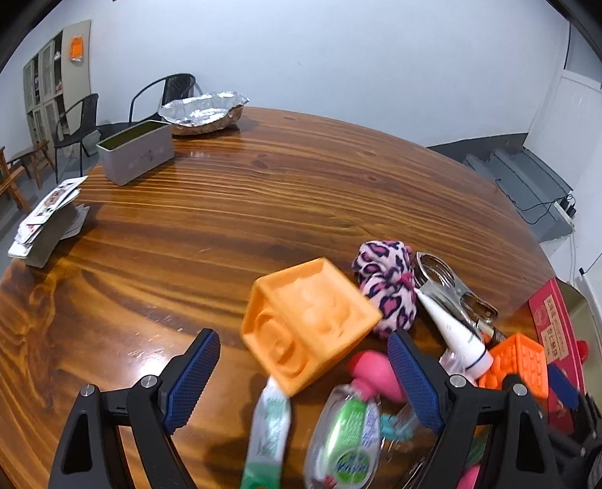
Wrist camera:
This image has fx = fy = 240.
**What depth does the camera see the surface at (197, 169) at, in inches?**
Its depth is about 12.1 inches.

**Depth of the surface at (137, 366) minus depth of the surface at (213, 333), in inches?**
Close to 0.9 inches.

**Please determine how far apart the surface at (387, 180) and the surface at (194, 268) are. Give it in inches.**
roughly 12.3 inches

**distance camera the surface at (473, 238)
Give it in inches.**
Maybe 11.9 inches.

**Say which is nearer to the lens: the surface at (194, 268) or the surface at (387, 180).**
The surface at (194, 268), by the look of it.

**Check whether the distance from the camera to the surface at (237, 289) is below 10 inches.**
yes

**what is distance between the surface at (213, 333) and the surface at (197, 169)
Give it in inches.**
I'd say 10.8 inches.

